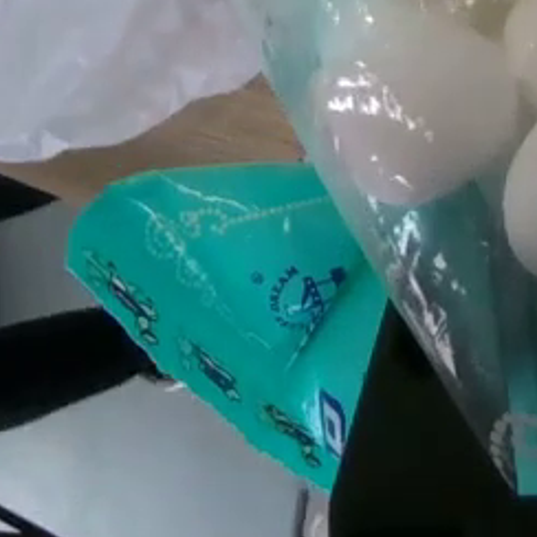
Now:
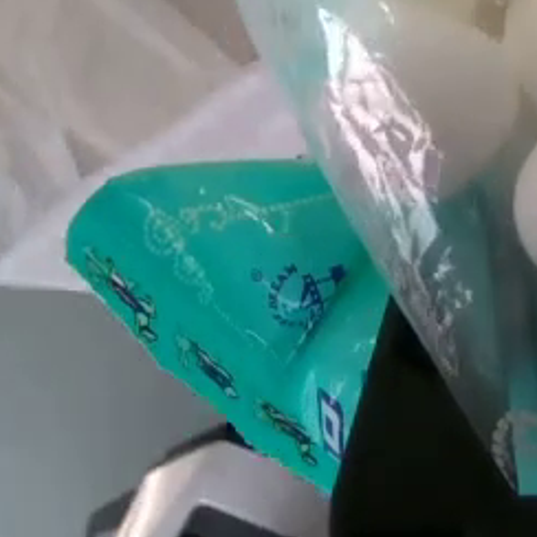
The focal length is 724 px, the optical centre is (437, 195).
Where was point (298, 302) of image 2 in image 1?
moved
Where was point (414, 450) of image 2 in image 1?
on the gripper
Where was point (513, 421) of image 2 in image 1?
moved
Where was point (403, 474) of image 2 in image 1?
on the gripper
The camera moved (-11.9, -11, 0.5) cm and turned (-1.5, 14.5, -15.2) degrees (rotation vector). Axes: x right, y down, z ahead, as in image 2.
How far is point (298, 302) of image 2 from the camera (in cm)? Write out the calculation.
In image 1: it moved, so can't triangulate
Depth ≈ 11.1 cm
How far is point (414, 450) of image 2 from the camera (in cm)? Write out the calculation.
In image 1: it moves with the camera, so can't triangulate
Depth ≈ 7.1 cm
